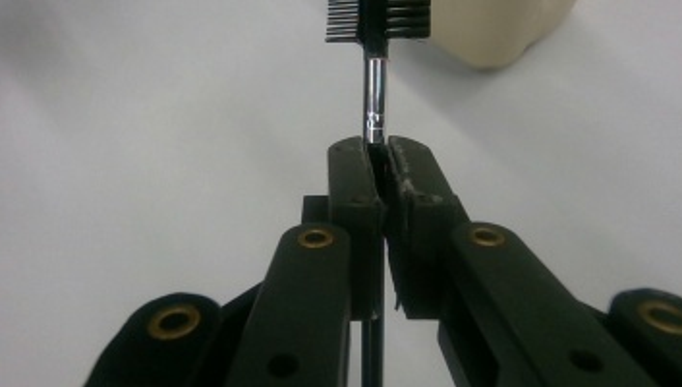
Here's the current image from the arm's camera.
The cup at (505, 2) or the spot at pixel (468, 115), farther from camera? spot at pixel (468, 115)
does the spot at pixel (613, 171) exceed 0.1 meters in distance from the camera Yep
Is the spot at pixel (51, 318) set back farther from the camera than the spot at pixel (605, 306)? Yep
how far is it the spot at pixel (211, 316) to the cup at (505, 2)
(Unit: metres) 0.183
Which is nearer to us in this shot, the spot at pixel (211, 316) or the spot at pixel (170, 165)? spot at pixel (211, 316)
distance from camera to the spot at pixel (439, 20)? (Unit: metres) 0.217
